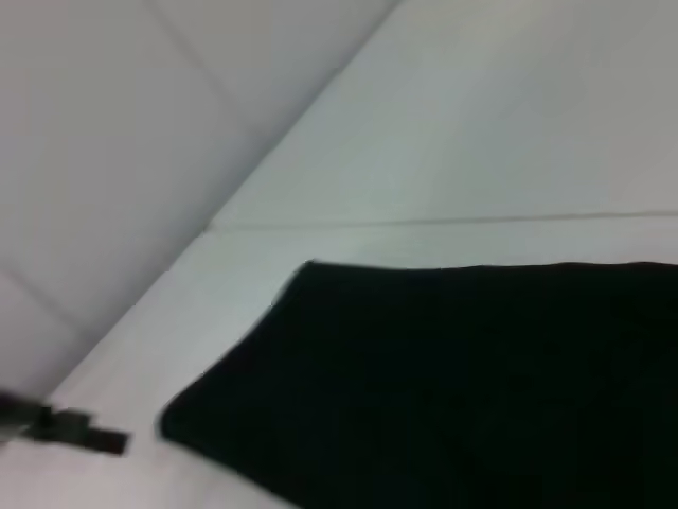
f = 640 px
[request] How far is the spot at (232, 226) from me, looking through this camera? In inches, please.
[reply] The distance between the lens and the spot at (232, 226) is 32.8 in.
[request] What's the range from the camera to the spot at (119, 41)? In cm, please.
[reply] Measured from the camera, the spot at (119, 41) is 86.3 cm away.
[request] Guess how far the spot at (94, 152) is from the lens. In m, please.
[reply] From the viewpoint of this photo, the spot at (94, 152) is 0.854 m away.
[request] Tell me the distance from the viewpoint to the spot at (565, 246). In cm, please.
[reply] The spot at (565, 246) lies at roughly 43.3 cm from the camera.
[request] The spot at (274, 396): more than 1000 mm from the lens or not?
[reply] No.
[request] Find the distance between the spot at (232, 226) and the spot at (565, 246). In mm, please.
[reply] The actual distance between the spot at (232, 226) and the spot at (565, 246) is close to 498 mm.
